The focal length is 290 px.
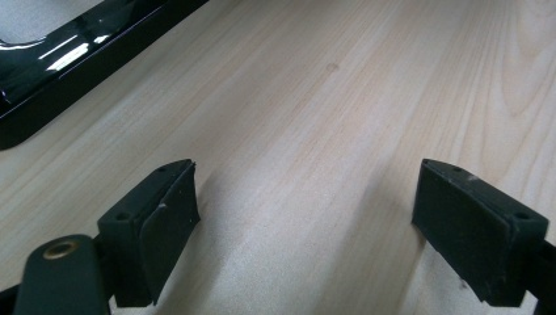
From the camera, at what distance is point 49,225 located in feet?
0.329

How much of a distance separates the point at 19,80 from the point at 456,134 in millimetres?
182

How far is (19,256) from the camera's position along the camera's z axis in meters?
0.095

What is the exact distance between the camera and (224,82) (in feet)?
0.438

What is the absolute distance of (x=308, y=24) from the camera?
0.503 feet

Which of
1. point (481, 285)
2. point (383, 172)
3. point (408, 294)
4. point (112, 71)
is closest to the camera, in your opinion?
point (481, 285)

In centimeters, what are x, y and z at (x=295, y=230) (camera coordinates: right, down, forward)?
(0.6, 2.6, 10.1)

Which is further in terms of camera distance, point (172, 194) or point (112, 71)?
point (112, 71)

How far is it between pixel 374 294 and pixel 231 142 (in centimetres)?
7.6

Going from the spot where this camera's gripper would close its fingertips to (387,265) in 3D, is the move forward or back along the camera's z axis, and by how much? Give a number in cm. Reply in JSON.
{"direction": "back", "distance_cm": 1.8}

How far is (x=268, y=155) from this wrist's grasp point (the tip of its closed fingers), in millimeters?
16

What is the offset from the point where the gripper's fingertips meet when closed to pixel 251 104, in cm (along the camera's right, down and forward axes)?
(-2.2, -3.1, 1.4)

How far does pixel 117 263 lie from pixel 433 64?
0.153 metres

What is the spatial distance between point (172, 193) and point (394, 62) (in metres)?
0.122

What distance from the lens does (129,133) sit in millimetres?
119

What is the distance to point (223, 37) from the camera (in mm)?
148

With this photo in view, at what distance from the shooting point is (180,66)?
0.138 meters

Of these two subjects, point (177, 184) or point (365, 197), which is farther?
point (365, 197)

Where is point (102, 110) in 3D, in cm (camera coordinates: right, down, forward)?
(-7.7, -2.1, 12.5)

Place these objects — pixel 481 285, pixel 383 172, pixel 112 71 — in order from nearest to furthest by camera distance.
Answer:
1. pixel 481 285
2. pixel 383 172
3. pixel 112 71

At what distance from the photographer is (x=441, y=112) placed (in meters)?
0.126

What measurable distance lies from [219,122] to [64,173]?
0.207 ft

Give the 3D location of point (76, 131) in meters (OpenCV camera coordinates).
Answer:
(-0.085, -0.011, 0.119)

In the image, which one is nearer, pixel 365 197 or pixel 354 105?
pixel 365 197

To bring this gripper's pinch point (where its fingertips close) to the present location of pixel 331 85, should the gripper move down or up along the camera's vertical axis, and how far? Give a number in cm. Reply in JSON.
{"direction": "up", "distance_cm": 4.1}

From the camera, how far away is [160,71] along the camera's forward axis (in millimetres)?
136

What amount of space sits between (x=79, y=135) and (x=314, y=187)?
0.327ft
